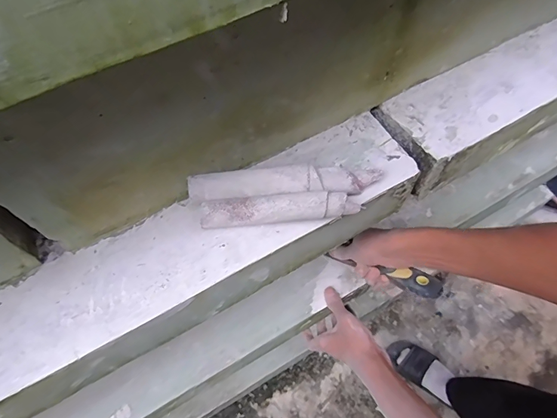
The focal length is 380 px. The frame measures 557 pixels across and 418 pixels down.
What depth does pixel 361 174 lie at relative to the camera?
32.6 centimetres

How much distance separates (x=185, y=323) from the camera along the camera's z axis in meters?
0.339

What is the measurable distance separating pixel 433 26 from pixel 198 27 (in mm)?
277

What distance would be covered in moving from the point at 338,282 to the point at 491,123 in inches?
12.65

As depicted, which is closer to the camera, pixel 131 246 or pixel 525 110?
pixel 131 246

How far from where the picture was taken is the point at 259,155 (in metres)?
0.349

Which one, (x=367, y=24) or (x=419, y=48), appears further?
(x=419, y=48)

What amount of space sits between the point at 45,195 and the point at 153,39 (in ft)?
0.591

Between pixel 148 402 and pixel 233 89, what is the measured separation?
0.457m

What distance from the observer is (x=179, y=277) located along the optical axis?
1.008 feet

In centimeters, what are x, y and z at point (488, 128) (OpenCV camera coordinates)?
(20.3, -7.8, 36.3)

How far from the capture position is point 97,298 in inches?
11.90

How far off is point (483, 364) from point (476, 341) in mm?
73

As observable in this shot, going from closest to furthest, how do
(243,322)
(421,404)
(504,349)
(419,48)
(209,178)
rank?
(209,178) → (419,48) → (421,404) → (243,322) → (504,349)

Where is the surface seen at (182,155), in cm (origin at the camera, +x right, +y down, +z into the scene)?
(-7.6, -4.2, 29.7)

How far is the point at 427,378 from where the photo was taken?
1165 millimetres

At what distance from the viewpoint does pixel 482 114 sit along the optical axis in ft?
1.222

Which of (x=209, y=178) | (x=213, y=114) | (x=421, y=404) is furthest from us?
(x=421, y=404)

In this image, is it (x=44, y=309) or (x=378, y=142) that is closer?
(x=44, y=309)

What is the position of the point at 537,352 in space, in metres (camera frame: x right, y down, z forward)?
(0.854, 0.472, 1.239)

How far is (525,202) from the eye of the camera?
0.945 meters

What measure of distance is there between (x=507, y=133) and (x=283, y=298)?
0.364 metres

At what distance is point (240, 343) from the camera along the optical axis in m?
0.543
